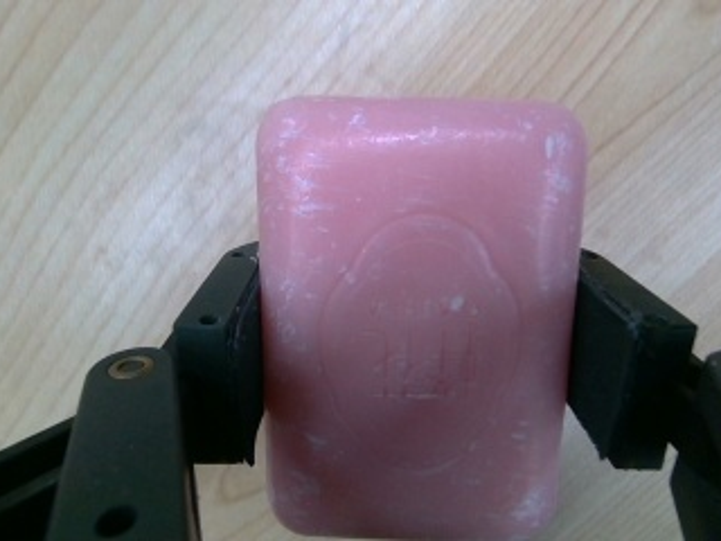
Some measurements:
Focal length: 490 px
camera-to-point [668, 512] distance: 13.7 centimeters
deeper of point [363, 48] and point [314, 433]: Point [363, 48]
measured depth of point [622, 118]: 12.1 centimeters
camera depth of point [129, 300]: 13.1 centimeters
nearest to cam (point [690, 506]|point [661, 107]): Point [690, 506]
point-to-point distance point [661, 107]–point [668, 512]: 11.0 centimeters
